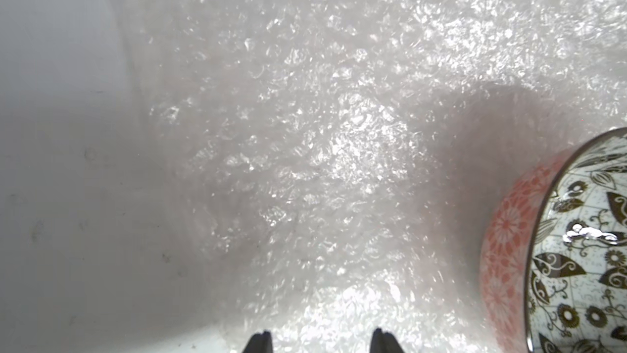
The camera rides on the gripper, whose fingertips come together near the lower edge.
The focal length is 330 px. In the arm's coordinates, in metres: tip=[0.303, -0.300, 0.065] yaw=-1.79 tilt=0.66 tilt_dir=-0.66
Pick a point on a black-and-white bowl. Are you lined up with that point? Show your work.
Black-and-white bowl: at (618, 290)
Spot straight below the gripper: (284, 301)
Error right in the picture ≈ 0.168 m
Error up in the picture ≈ -0.004 m
Picture right, in the arm's axes = (cos(yaw), sin(yaw)) = (cos(-1.79), sin(-1.79)) = (-0.217, -0.976)
Picture up, in the arm's axes = (-sin(yaw), cos(yaw)) = (0.976, -0.217)
Move = error right * picture right + error up * picture up = 0.168 * (-0.217, -0.976) + (-0.004) * (0.976, -0.217) = (-0.040, -0.163) m
Goal = tip + move = (0.303, -0.300) + (-0.040, -0.163) = (0.263, -0.463) m
Distance to move = sqrt((-0.040)^2 + (-0.163)^2) = 0.168 m
Lined up (within 0.02 m)? 0.168 >= 0.02, so no
